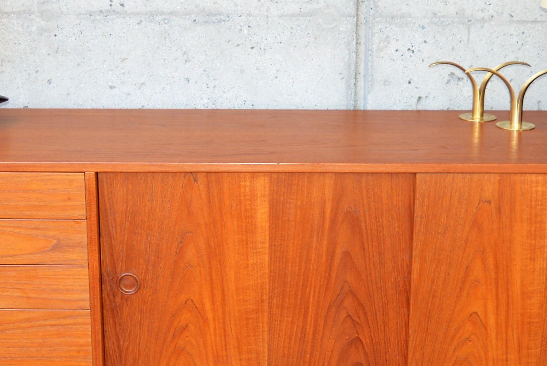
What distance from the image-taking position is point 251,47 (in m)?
2.64

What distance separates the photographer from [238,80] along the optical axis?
267cm

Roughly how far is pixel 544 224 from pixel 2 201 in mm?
1211

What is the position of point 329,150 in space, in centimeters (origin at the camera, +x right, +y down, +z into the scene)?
(13, -7, 222)

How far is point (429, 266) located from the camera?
7.24 feet

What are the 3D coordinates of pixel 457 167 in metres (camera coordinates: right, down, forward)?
(0.40, -0.03, 2.13)

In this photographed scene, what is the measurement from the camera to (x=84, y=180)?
211 centimetres

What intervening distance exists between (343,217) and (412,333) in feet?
1.08

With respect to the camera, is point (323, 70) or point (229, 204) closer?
point (229, 204)

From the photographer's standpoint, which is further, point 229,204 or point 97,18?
point 97,18

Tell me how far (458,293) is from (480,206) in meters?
0.21

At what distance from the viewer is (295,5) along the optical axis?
262 centimetres

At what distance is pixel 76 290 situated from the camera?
2.18 m

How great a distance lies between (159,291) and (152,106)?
66 cm

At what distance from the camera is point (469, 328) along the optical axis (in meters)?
2.25

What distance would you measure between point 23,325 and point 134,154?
47cm

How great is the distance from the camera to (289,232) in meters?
2.18

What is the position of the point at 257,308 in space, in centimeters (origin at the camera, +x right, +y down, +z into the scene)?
(-4, 29, 222)

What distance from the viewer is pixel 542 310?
2.24 meters

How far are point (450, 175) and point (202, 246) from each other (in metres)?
0.58
